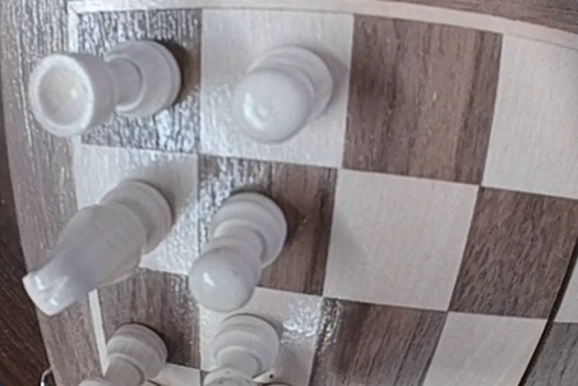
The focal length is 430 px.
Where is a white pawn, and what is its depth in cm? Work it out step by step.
Pixel: (246, 231)
Opposite edges: (210, 239), (265, 266)
Size in the image = √((265 − 210)² + (266 − 239)²) = 61 px
Physical size ≈ 1.1 cm
Distance = focal length × physical size ÷ size in the image = 430 × 1.1 ÷ 61 = 7.8 cm
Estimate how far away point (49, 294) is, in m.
0.07
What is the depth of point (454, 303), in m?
0.09
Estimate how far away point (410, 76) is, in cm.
7.6
